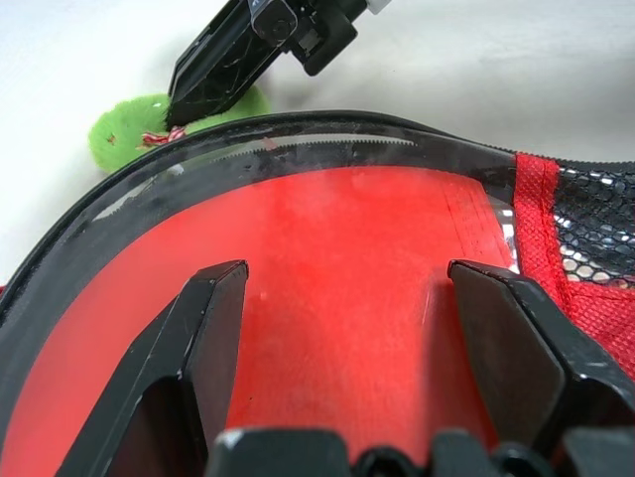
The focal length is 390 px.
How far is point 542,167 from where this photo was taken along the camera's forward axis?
0.370ft

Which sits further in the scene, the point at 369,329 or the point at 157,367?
the point at 369,329

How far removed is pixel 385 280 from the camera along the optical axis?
11.3 cm

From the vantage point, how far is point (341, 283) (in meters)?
0.114

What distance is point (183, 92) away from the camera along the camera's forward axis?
170 millimetres

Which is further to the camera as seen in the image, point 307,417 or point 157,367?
point 307,417

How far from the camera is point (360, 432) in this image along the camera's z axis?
88 millimetres

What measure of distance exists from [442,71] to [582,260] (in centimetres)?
13.6

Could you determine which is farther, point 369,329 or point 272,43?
point 272,43

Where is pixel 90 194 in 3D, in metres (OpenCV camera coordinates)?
(-0.077, -0.016, 0.131)

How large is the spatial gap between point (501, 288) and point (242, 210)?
8.9 cm

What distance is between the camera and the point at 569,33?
208 millimetres

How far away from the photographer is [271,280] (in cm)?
11.7

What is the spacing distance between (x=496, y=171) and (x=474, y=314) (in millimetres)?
51

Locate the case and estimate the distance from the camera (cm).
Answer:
(297, 149), 13.8 cm

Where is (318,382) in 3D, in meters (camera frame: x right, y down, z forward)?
(0.000, 0.035, 0.097)

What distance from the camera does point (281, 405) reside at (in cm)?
9.4

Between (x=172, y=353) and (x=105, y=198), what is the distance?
0.296 ft
